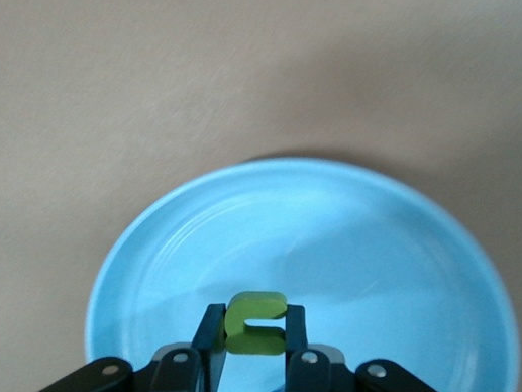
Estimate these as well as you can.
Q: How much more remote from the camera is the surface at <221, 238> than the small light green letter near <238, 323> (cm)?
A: Approx. 4.8 centimetres
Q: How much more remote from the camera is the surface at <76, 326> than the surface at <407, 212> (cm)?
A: Approx. 5.9 centimetres
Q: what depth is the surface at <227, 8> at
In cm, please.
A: Approx. 17.4 centimetres
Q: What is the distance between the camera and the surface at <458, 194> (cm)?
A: Approx. 17.9 centimetres
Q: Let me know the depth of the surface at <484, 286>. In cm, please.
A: Approx. 16.2 centimetres
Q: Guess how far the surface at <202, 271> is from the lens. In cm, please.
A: Approx. 20.1 centimetres
